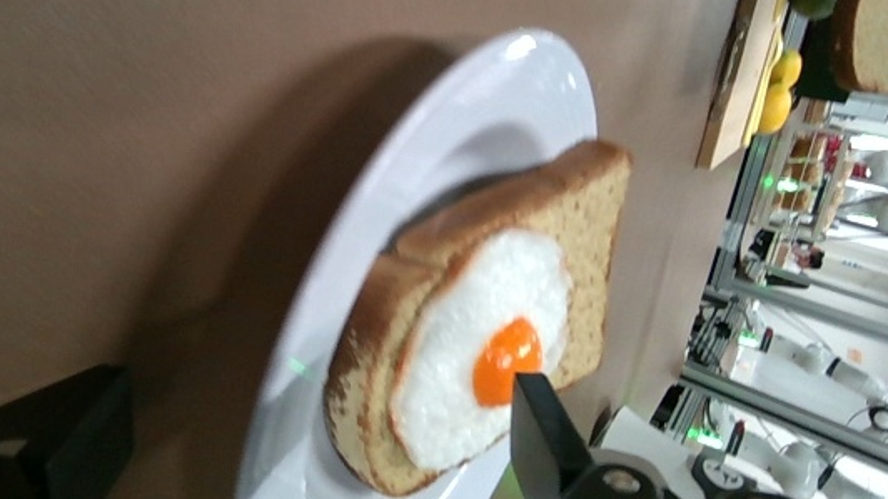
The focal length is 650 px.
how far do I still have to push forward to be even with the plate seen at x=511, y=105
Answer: About 4.9 cm.
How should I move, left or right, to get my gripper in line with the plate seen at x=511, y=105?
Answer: Right, as far as I can tell.
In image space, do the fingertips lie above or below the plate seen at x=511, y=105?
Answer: In the image, the fingertips are below the plate seen at x=511, y=105.
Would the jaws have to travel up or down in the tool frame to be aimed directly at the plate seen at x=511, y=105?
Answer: It's up in the gripper's frame.
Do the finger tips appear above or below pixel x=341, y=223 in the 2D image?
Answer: The finger tips appear below pixel x=341, y=223 in the 2D image.
